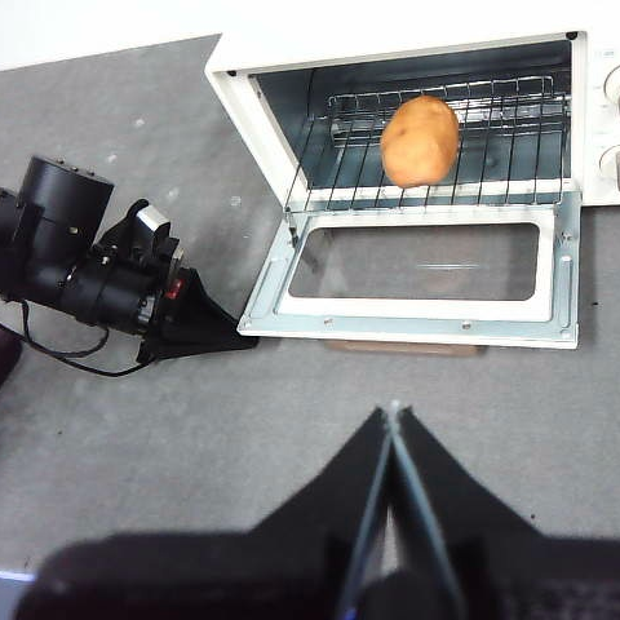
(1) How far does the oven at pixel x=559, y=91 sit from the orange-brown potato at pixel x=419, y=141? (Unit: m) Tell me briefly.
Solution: About 0.202 m apart.
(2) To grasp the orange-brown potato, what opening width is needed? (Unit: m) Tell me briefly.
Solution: 0.067 m
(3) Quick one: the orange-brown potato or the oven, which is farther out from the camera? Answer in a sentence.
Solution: The oven is further.
